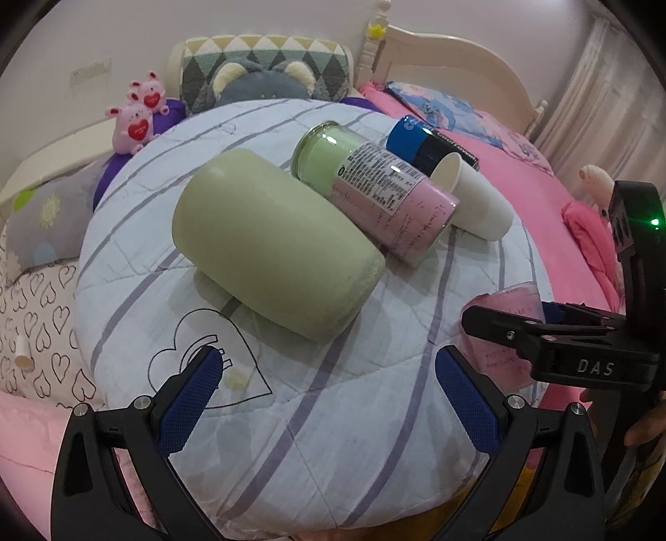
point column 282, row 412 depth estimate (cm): 12.2
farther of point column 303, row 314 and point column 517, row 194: point column 517, row 194
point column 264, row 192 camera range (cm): 11.7
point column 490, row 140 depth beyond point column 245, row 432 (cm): 91.0
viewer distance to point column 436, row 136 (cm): 25.5
